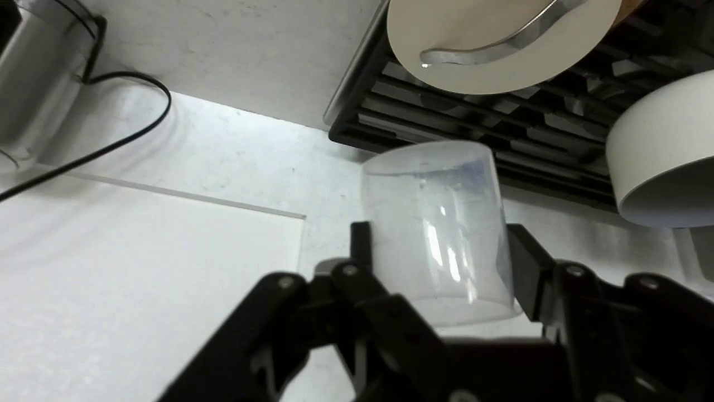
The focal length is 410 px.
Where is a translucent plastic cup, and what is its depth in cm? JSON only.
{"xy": [432, 205], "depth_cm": 15.2}
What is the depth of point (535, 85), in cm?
46.6
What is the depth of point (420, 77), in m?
0.447
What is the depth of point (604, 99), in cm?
49.5
